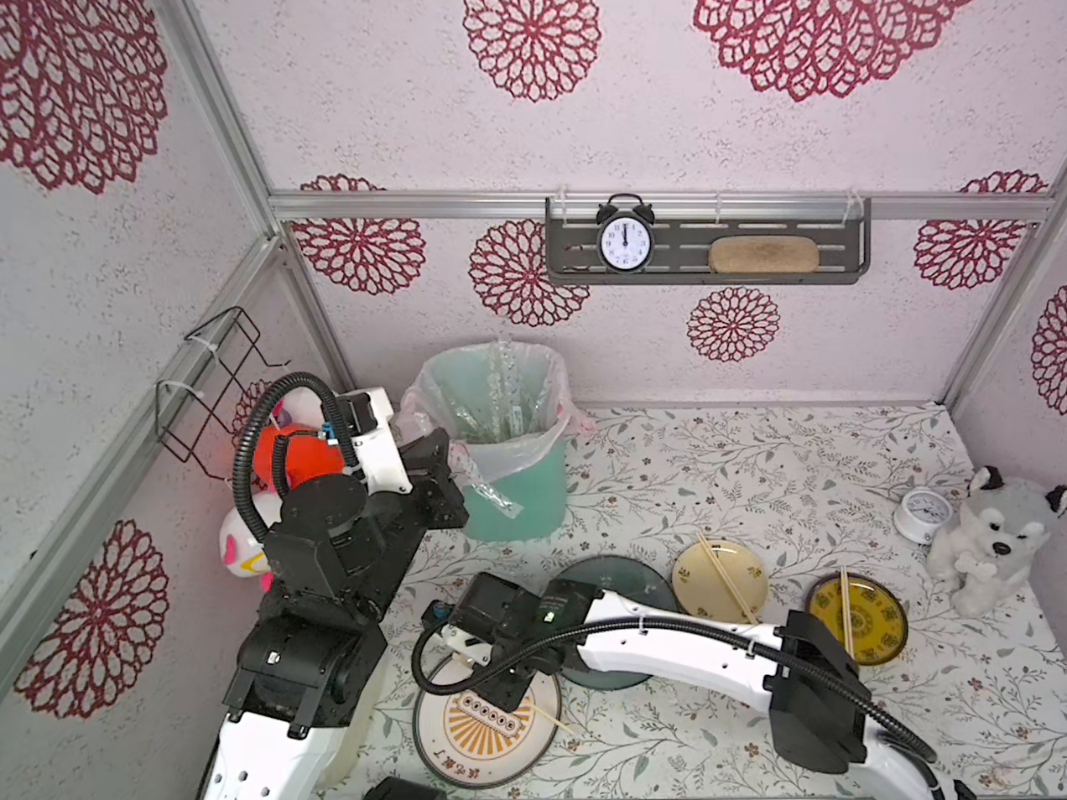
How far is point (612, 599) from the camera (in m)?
0.589
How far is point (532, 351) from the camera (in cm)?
95.8
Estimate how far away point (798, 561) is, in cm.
102.0
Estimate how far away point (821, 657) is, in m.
0.532
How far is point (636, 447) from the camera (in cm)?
117.8
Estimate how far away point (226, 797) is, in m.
0.399
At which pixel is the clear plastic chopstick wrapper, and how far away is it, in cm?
(508, 506), 66.7 cm
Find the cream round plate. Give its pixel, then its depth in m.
(700, 589), 0.971 m
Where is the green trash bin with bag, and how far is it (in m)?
(507, 415), 0.931 m
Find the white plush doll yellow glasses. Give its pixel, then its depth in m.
(246, 555), 0.809 m
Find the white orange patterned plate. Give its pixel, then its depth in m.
(464, 735), 0.839 m
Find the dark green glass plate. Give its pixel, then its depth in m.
(627, 578), 0.987 m
